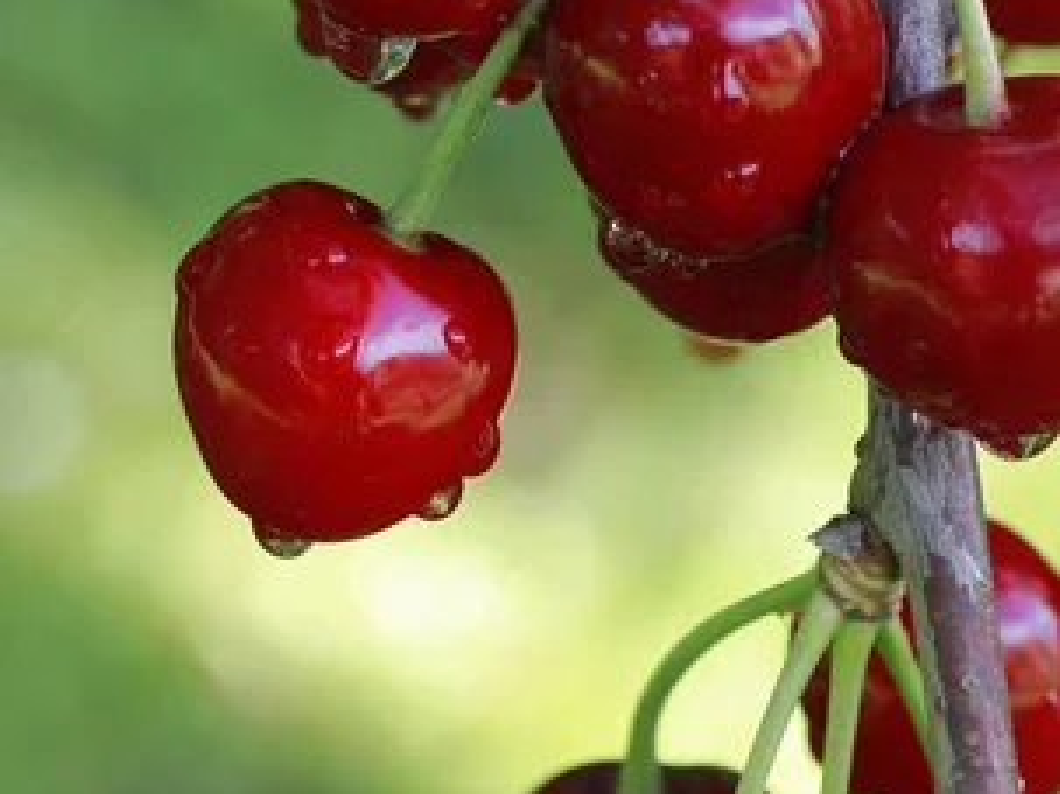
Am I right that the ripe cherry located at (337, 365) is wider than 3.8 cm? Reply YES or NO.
NO.

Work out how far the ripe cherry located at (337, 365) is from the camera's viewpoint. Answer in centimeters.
~29.7 cm.

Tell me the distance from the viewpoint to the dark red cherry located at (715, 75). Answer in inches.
~11.3 in.

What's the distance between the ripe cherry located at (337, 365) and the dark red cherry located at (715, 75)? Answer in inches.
~1.2 in.

